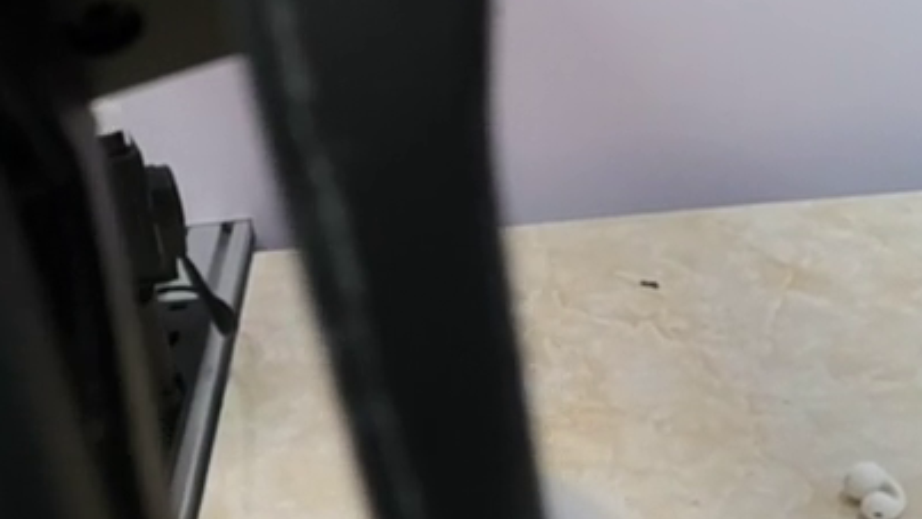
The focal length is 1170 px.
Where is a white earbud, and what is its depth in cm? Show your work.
Position in the image: (881, 499)
Edge pixels: (849, 469), (898, 518)
Span in the image = √((898 - 849)² + (518 - 469)²) = 69 px
Physical span ≈ 2.7 cm
Distance from the camera = focal length × physical span / span in the image = 1170 × 2.7 / 69 = 45.8 cm
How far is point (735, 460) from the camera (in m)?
0.47
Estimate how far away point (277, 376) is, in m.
0.59
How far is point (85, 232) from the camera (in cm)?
8.9
